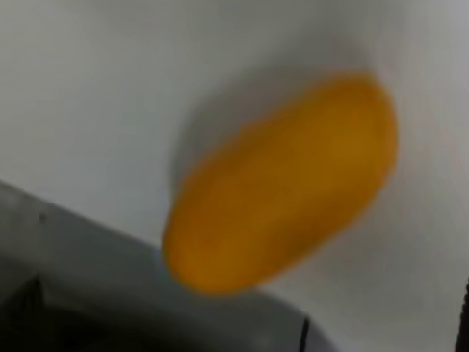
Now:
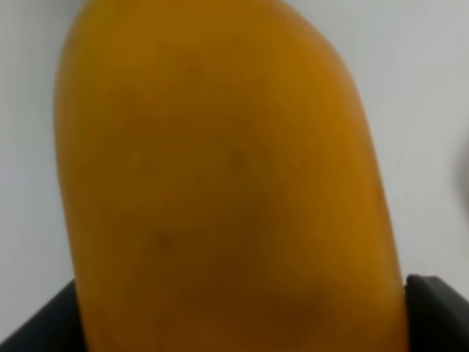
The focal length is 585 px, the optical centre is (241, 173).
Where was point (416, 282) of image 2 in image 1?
on the gripper
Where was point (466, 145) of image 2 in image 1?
out of view
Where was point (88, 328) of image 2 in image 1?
on the gripper
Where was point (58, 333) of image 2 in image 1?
on the gripper
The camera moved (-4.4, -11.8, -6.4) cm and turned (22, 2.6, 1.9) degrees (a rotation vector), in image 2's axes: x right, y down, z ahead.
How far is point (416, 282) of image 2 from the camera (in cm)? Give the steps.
Match in image 1: it moves with the camera, so can't triangulate
Depth by eye ≈ 11.5 cm
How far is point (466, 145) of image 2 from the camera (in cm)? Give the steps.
Match in image 1: out of view, so can't triangulate
Depth by eye ≈ 29.2 cm
